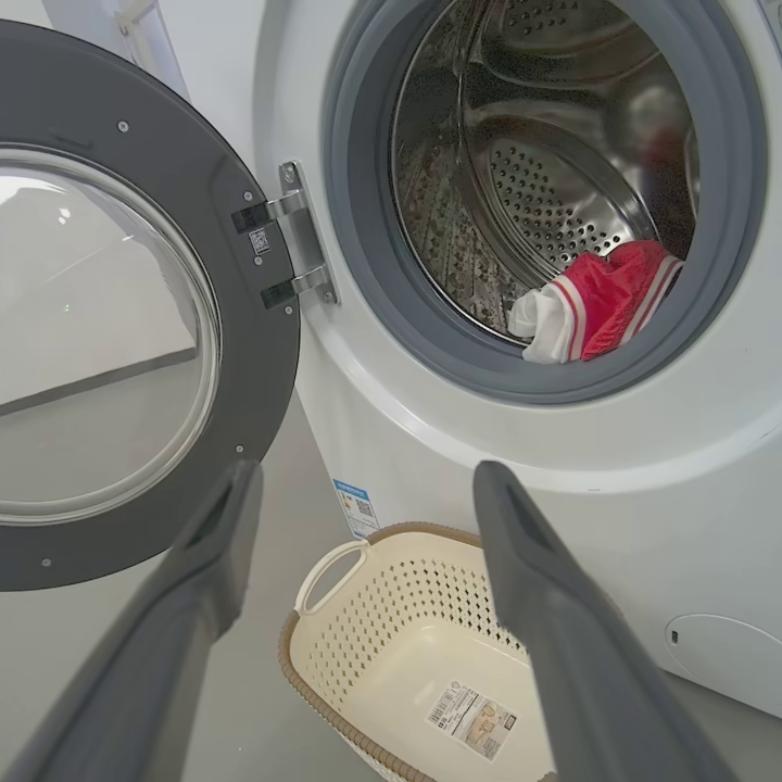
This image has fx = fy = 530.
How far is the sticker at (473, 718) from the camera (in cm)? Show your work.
Physical size ≈ 7.1 cm
Edge pixels: (440, 696), (505, 739)
Size in the image = sqrt((505 - 440)^2 + (739 - 696)^2) = 78 px
Depth = focal length * physical size / size in the image = 530 * 7.1 / 78 = 48.2 cm
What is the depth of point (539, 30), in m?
0.506
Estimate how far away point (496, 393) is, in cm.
45.8
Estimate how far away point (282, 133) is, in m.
0.453
